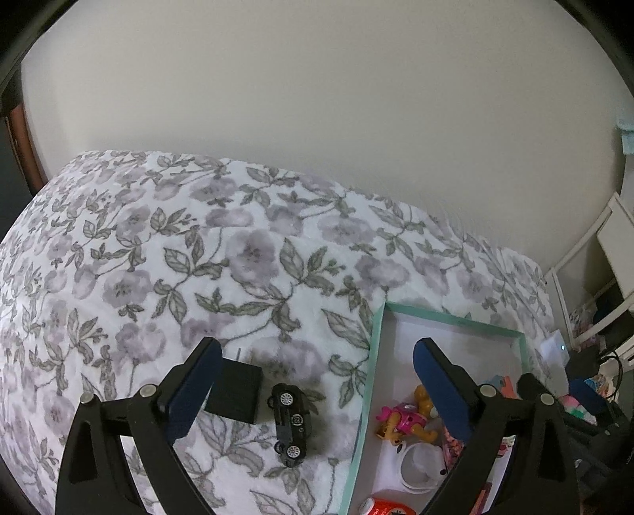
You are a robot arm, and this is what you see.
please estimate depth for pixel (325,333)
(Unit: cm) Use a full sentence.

The picture puts pixel (325,333) at a depth of 23.8 cm.

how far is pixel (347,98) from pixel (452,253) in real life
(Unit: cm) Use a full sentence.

In the real scene, pixel (452,253) and pixel (347,98) are separated by 28.3 cm, point to point.

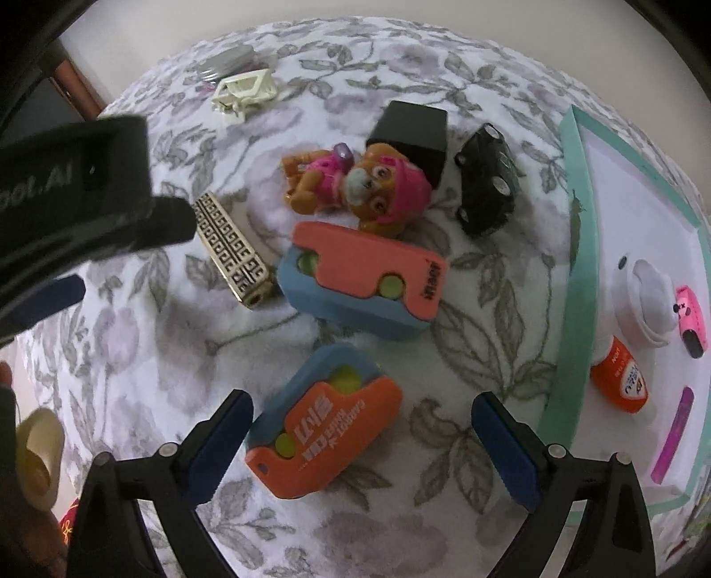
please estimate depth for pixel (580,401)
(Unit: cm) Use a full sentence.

The picture puts pixel (580,401) at a depth of 8.1 cm.

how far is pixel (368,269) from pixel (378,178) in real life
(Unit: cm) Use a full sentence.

In the real scene, pixel (378,178) and pixel (368,269) are separated by 4.1 cm, point to point.

